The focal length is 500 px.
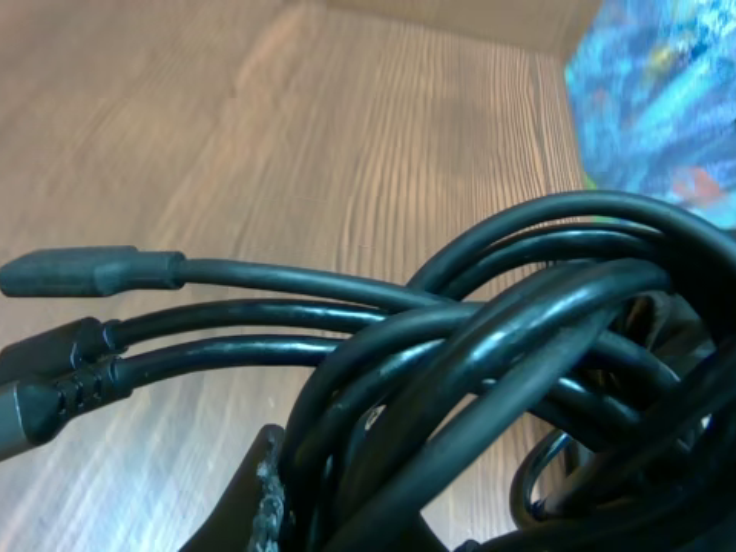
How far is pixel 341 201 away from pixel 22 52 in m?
0.429

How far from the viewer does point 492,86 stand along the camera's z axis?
0.689 metres

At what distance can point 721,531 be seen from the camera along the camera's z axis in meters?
0.073

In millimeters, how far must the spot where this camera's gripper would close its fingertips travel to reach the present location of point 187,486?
277

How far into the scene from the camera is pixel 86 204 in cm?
44.3

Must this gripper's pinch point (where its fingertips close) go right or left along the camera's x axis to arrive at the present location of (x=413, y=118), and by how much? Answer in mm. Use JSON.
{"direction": "right", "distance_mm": 62}

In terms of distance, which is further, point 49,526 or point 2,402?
point 49,526

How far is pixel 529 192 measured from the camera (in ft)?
1.867

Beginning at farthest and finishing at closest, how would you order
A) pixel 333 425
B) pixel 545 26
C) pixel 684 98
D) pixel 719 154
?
1. pixel 719 154
2. pixel 684 98
3. pixel 545 26
4. pixel 333 425

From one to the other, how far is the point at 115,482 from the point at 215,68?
19.21 inches

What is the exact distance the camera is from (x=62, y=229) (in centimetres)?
42.2

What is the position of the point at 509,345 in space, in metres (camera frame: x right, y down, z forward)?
(0.018, 0.009, 0.066)

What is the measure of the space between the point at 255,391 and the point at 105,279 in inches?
11.95

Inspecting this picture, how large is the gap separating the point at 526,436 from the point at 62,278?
37.6 cm

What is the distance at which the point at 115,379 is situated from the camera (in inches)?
3.30

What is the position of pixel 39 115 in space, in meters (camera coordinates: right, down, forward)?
(-0.349, -0.170, 0.499)

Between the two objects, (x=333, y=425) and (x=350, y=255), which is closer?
(x=333, y=425)

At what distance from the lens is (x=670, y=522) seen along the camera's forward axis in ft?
0.251

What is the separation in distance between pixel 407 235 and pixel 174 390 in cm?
26.0

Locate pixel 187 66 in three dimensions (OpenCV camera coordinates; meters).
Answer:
(-0.222, -0.257, 0.594)

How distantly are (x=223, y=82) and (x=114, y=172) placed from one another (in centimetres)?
19.1

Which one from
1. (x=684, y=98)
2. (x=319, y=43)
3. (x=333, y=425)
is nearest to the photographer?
(x=333, y=425)

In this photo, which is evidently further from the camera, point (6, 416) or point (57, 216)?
point (57, 216)

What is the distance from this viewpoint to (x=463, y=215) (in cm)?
52.8

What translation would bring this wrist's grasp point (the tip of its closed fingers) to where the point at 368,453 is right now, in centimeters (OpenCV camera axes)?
(0.9, -0.8, -2.2)

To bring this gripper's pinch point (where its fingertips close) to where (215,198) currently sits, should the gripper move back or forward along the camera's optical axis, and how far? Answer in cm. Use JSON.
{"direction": "forward", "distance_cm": 38.2}

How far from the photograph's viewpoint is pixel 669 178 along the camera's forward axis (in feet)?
3.095
